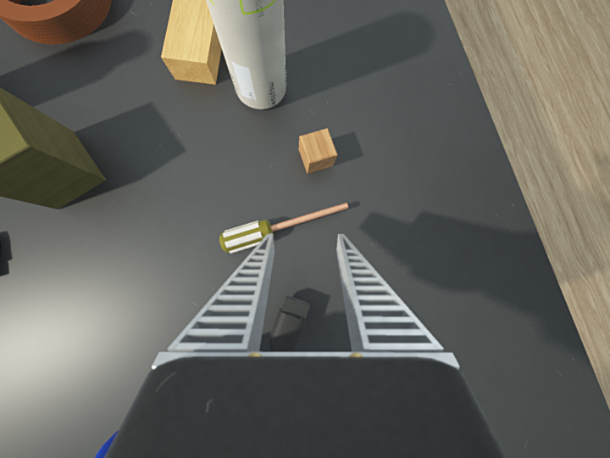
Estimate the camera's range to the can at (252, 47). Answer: ~176 mm
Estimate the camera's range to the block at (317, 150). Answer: ~218 mm
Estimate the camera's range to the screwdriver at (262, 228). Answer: ~212 mm
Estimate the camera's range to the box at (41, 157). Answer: ~174 mm
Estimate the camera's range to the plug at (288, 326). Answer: ~201 mm
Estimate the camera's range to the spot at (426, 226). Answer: ~242 mm
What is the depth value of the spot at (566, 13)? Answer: ~1262 mm
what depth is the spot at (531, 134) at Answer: ~1147 mm
